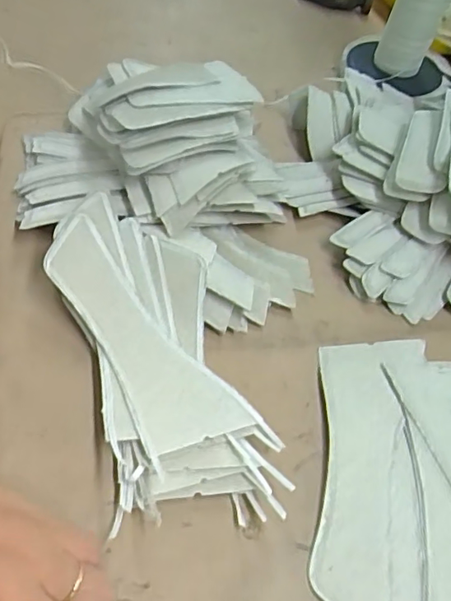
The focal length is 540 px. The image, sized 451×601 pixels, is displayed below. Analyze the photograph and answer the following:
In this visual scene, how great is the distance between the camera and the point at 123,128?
360 millimetres

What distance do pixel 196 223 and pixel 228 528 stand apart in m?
0.19

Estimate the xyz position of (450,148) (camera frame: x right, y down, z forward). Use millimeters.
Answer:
(157, -107, 386)

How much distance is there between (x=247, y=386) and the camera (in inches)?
13.56

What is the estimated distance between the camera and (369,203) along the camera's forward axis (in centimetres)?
41.3

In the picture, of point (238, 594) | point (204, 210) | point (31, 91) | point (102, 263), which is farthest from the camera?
point (31, 91)

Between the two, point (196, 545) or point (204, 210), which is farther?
point (204, 210)

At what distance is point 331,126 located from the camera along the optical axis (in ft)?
1.52

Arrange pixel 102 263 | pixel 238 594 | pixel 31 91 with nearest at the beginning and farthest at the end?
pixel 238 594
pixel 102 263
pixel 31 91

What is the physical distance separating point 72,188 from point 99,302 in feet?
0.34

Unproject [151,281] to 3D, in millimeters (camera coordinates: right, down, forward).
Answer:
(-48, -13, 344)

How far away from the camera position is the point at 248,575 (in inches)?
11.25

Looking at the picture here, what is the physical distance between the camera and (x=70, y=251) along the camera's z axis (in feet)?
1.07

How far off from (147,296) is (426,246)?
20.2 cm

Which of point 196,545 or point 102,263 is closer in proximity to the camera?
point 196,545

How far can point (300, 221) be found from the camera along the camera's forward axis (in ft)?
1.37

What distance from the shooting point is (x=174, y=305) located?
0.35 m

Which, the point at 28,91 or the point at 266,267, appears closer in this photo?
the point at 266,267

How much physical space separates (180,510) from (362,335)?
16.3 cm

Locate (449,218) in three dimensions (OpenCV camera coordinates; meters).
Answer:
(0.151, -0.056, 0.375)

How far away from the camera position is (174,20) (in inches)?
22.55

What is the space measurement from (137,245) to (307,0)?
19.03 inches

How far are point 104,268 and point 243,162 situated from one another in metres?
0.12
